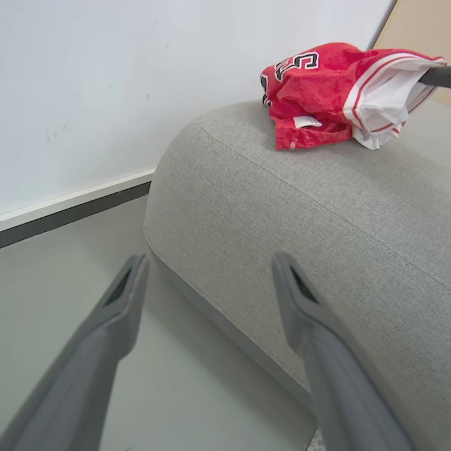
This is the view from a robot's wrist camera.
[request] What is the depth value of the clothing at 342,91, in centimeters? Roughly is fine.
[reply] roughly 36 cm
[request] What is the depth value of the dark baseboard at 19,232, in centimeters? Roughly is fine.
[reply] roughly 58 cm
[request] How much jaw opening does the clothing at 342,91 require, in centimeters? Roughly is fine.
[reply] roughly 11 cm
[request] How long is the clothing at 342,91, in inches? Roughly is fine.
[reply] roughly 8 in
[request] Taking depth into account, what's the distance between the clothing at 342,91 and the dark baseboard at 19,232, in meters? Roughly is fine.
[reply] roughly 0.58 m
